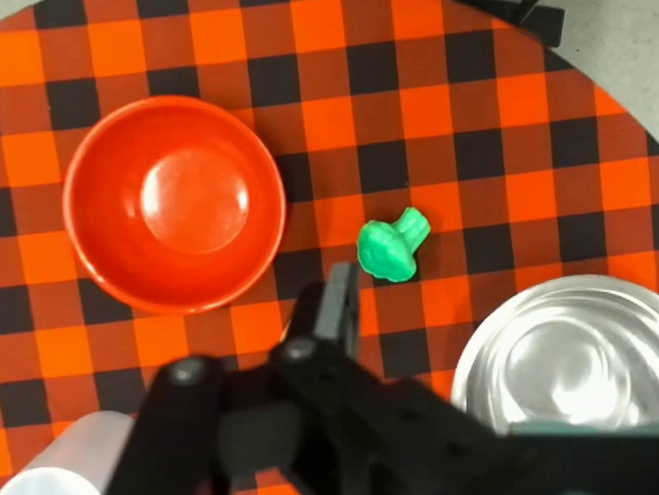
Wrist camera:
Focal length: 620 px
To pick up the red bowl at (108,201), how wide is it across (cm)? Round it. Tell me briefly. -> 16cm, roughly.
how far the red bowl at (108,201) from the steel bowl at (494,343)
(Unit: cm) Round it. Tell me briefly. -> Somewhere around 32cm.
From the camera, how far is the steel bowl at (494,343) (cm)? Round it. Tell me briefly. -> It's 48cm away.
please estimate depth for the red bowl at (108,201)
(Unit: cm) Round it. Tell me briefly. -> 48cm from the camera.
